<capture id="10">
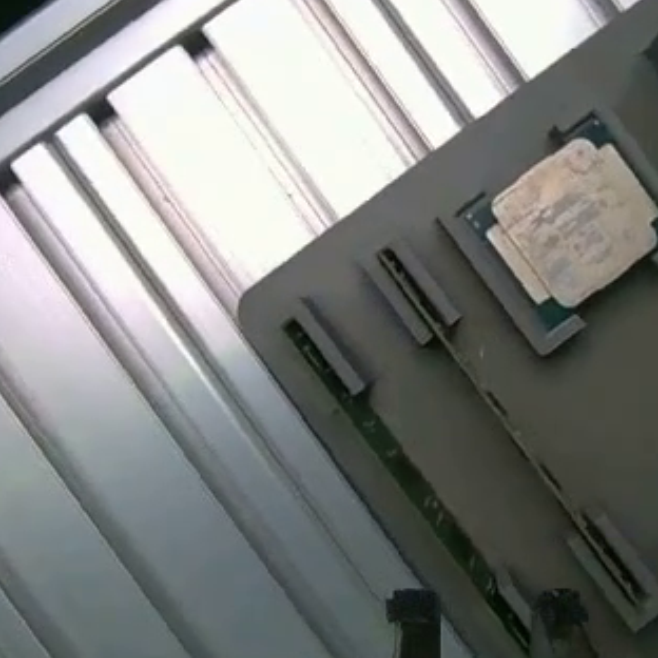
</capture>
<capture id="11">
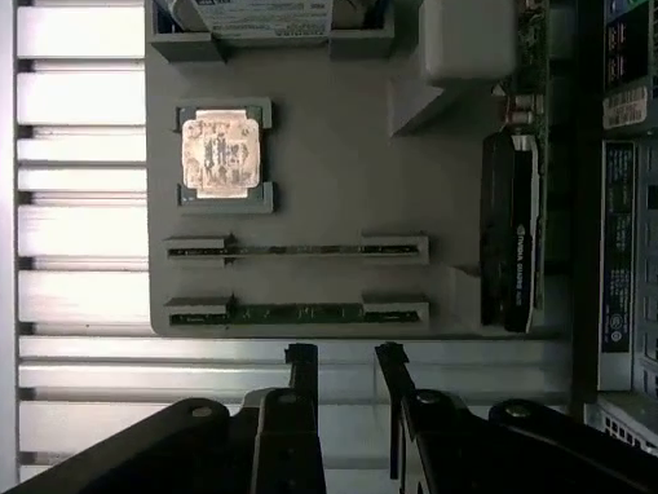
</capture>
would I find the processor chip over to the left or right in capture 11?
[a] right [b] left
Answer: b
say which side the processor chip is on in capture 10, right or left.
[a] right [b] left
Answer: a
